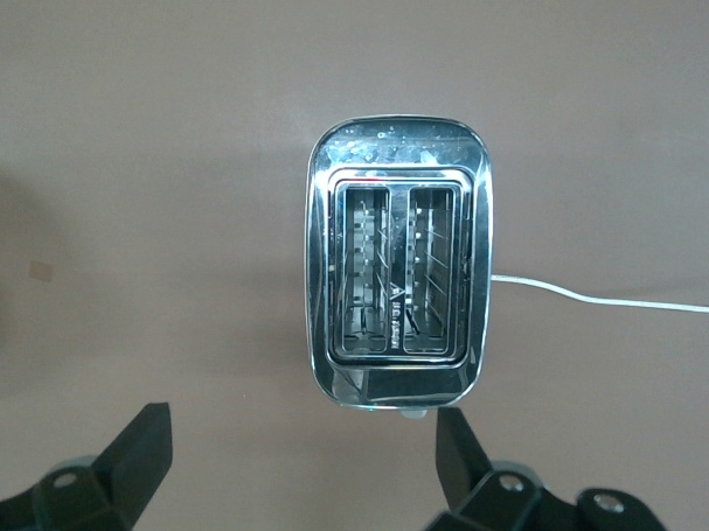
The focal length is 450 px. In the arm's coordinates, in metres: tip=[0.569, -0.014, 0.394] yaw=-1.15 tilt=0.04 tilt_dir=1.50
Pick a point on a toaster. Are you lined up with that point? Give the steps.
Toaster: at (401, 261)
Where the gripper would land: (332, 299)
Gap right in the image ≈ 0.058 m
Gap up in the image ≈ 0.031 m
Image right, in the arm's axes = (cos(yaw), sin(yaw)) = (cos(-1.15), sin(-1.15)) = (0.408, -0.913)
Image up, in the arm's axes = (-sin(yaw), cos(yaw)) = (0.913, 0.408)
Move = gap right · image right + gap up · image up = 0.058 · (0.408, -0.913) + 0.031 · (0.913, 0.408) = (0.052, -0.040) m
New position = tip + move = (0.569, -0.014) + (0.052, -0.040) = (0.621, -0.054) m
Distance to move = √(0.052² + (-0.040)²) = 0.066 m
Lined up (within 0.02 m)? 0.066 ≥ 0.02, so no
